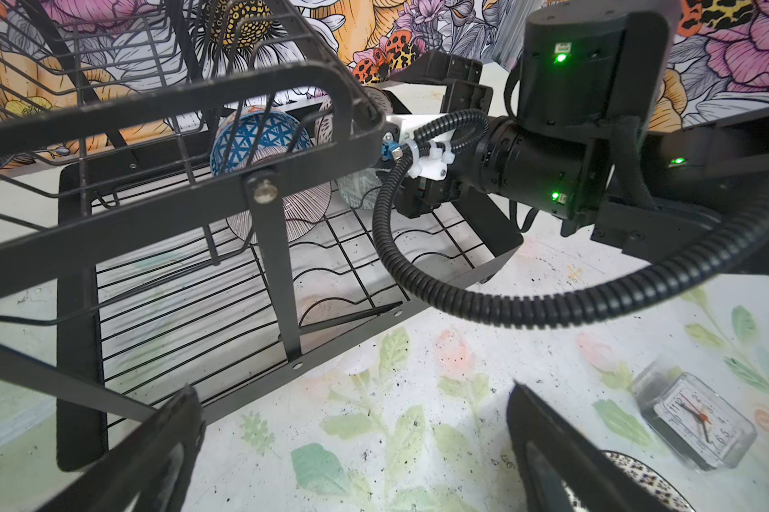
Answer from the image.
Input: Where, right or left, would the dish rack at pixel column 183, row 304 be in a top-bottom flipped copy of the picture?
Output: Left
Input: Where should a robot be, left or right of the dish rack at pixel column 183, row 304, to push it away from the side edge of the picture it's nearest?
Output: Left
